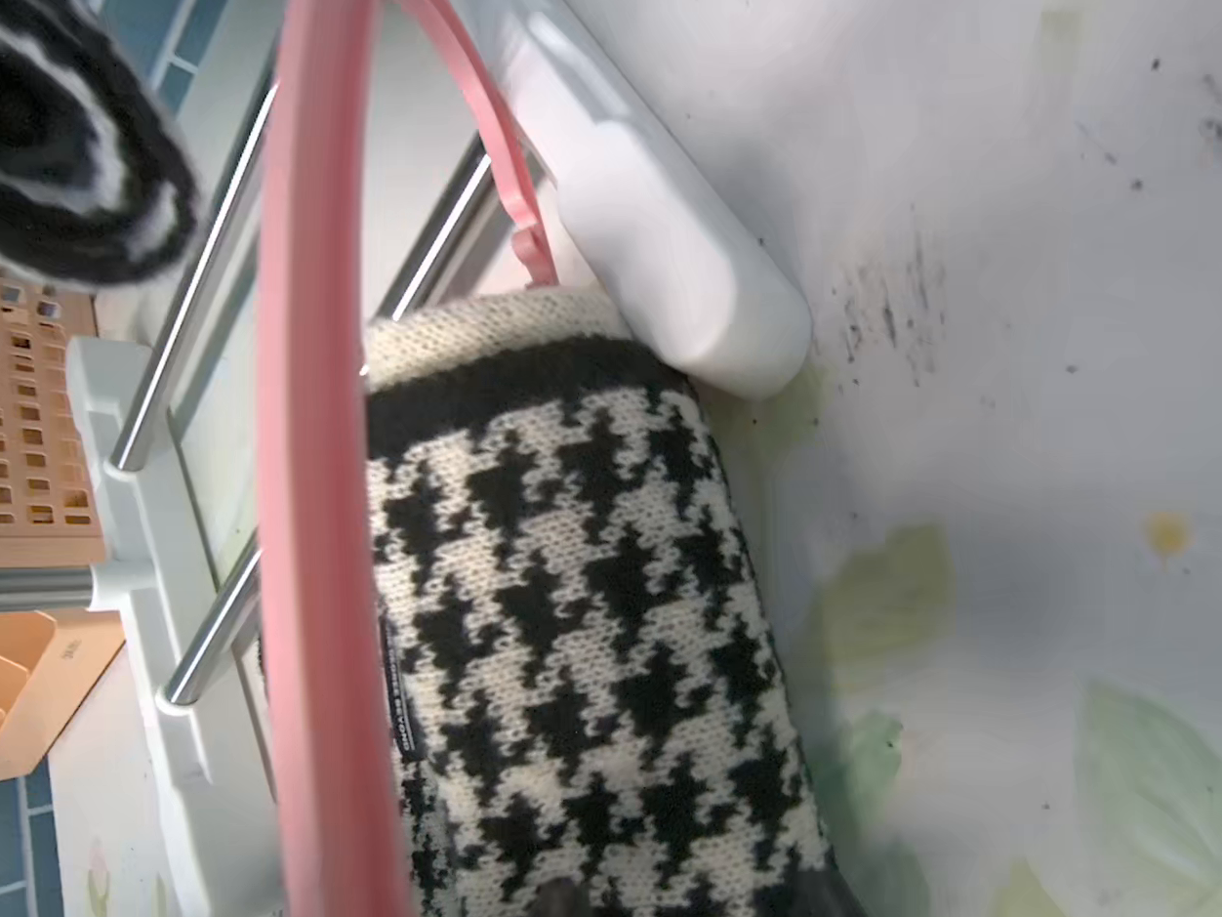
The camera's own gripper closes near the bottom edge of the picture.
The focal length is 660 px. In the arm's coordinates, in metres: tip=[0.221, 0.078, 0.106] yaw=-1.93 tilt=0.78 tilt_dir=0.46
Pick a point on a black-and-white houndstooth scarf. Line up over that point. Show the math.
Black-and-white houndstooth scarf: pixel (591, 681)
Going straight down, the gripper lands at: (893, 739)
Gap right in the image ≈ -0.042 m
Gap up in the image ≈ 0.021 m
Image right, in the arm's axes = (cos(yaw), sin(yaw)) = (cos(-1.93), sin(-1.93)) = (-0.352, -0.936)
Image up, in the arm's axes = (-sin(yaw), cos(yaw)) = (0.936, -0.352)
Move = gap right × image right + gap up × image up = -0.042 × (-0.352, -0.936) + 0.021 × (0.936, -0.352) = (0.034, 0.032) m
Goal = tip + move = (0.221, 0.078) + (0.034, 0.032) = (0.255, 0.110) m
Length of the move = √(0.034² + 0.032²) = 0.047 m
Lined up to begin with (within 0.02 m)? 0.047 ≥ 0.02, so no
